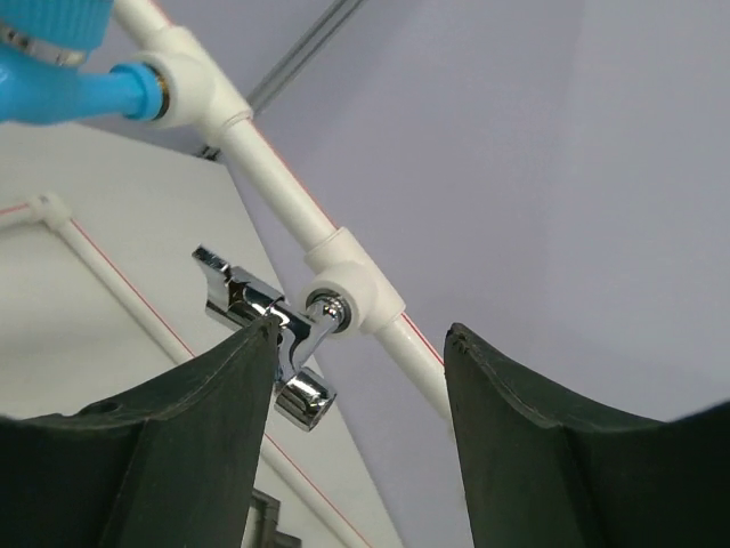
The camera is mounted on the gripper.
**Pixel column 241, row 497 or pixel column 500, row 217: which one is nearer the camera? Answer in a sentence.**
Between pixel column 500, row 217 and pixel column 241, row 497, the nearer to the camera turns out to be pixel column 241, row 497.

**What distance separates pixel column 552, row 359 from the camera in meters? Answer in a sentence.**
Seen from the camera, pixel column 552, row 359 lies at a depth of 0.62 m.

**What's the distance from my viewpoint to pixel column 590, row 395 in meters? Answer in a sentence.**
The distance between the camera and pixel column 590, row 395 comes out to 0.59 m.

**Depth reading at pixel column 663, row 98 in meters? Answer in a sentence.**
From the viewpoint of this photo, pixel column 663, row 98 is 0.55 m away.

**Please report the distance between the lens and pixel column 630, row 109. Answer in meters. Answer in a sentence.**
As far as I can tell, pixel column 630, row 109 is 0.57 m from the camera.

